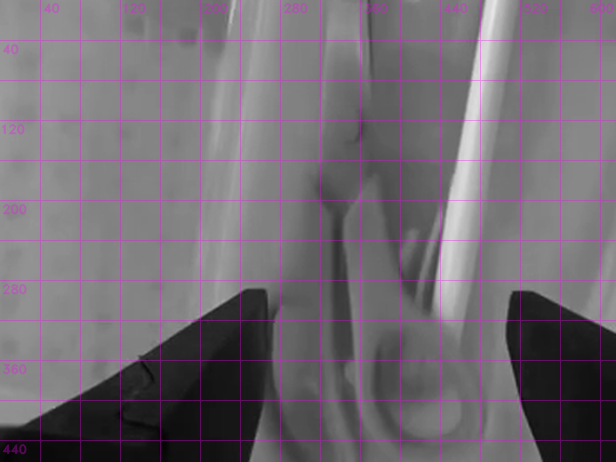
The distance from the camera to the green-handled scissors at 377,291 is 6.8 inches.
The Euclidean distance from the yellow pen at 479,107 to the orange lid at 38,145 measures 5.6 inches.
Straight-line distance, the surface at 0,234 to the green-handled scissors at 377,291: 5.1 inches.
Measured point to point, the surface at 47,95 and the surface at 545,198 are 6.5 inches apart.
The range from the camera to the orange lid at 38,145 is 7.7 inches.
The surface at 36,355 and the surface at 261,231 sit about 3.7 inches from each other.
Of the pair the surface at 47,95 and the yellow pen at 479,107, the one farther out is the surface at 47,95.
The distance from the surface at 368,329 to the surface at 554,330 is 3.7 inches.
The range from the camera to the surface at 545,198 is 7.1 inches.
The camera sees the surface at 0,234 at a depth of 8.0 inches.
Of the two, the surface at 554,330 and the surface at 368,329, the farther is the surface at 368,329.
